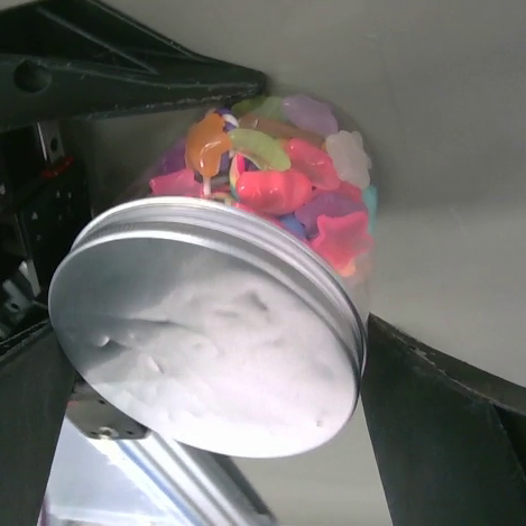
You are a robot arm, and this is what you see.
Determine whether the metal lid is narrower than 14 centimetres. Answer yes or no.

yes

